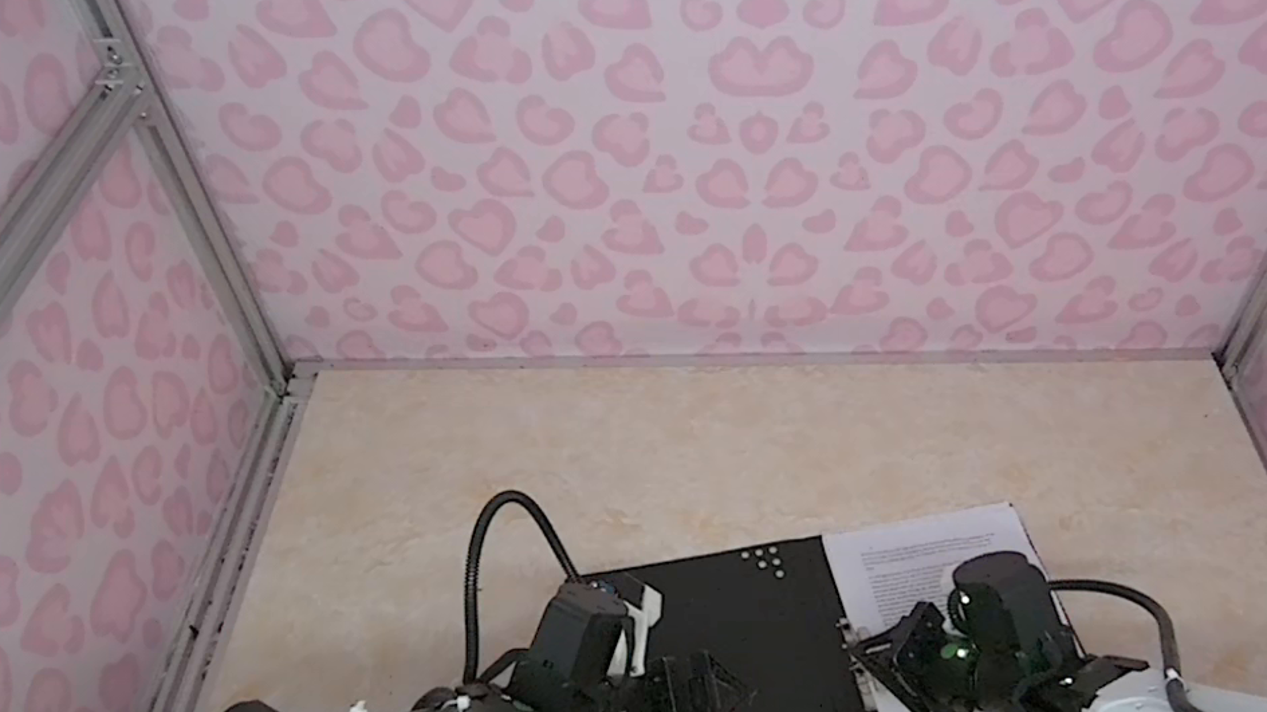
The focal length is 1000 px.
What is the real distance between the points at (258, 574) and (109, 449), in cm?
19.2
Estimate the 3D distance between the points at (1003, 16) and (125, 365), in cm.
91.1
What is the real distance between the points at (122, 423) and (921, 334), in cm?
88.7
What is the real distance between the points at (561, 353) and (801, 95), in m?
0.446
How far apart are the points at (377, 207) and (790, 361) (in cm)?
51.5
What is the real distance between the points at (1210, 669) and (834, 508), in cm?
39.8
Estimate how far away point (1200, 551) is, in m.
1.060
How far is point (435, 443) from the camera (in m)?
1.166
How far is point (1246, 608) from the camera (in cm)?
101.8
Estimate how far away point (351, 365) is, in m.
1.256
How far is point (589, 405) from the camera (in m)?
1.196
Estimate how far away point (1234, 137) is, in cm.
104.3
